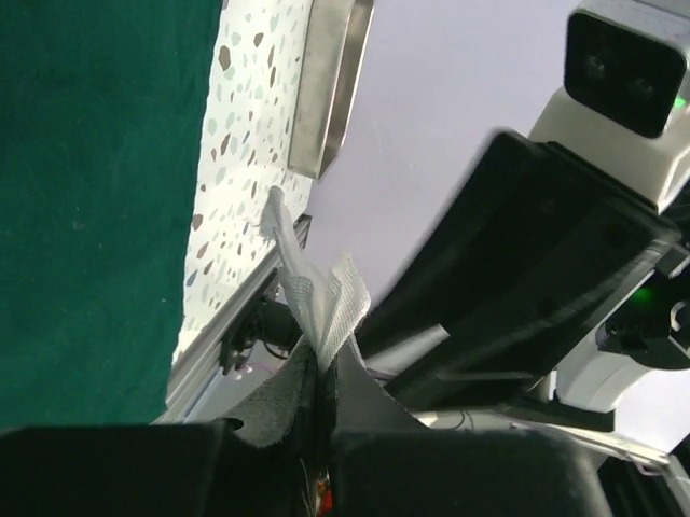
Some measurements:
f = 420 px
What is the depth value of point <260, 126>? It's about 42.3 cm away.
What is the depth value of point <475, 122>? Roughly 72.3 cm from the viewpoint.
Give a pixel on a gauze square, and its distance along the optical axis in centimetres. <325, 303>, 11.2 cm
